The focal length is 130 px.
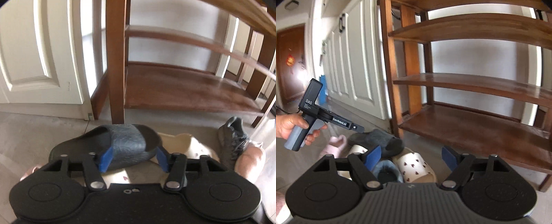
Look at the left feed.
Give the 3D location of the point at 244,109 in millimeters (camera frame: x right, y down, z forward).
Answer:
(360, -33, 315)

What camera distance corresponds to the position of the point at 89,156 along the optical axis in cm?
9.0

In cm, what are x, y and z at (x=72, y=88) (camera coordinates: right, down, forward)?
(-15.8, -7.8, 28.6)

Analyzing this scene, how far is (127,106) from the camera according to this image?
29.3 centimetres

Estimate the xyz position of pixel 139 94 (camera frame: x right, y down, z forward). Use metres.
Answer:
(0.009, -0.063, 0.321)

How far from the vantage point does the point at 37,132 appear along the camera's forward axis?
0.367m

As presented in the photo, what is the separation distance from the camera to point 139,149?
243 millimetres

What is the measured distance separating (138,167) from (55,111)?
30.8 centimetres

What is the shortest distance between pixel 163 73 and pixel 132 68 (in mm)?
114

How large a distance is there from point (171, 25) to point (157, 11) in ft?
0.277

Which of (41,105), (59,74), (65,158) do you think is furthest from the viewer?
(41,105)

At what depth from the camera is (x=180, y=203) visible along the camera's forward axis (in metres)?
0.047

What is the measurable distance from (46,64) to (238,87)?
714 millimetres

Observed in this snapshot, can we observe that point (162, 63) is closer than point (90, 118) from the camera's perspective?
No

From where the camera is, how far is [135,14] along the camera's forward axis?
0.377 metres

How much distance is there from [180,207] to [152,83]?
1.171ft

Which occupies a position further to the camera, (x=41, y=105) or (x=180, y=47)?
(x=180, y=47)

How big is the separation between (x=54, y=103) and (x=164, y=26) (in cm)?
49.3

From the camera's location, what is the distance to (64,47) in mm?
211

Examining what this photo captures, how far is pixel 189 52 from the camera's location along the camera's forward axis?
498 millimetres

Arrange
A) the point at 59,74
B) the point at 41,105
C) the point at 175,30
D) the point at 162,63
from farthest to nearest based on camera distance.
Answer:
1. the point at 162,63
2. the point at 175,30
3. the point at 41,105
4. the point at 59,74

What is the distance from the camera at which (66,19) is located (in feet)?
0.551

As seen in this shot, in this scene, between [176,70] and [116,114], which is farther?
[176,70]
